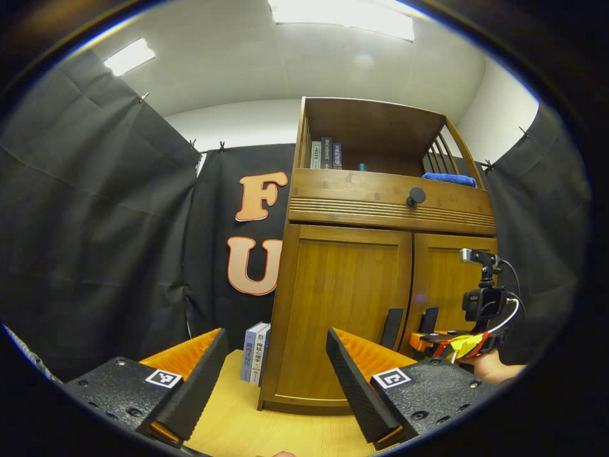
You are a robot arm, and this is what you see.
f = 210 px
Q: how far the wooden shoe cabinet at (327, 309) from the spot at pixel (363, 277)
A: about 4.1 in
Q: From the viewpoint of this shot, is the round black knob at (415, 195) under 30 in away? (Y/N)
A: Y
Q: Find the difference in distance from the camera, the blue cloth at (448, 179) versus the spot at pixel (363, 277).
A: about 2.6 in
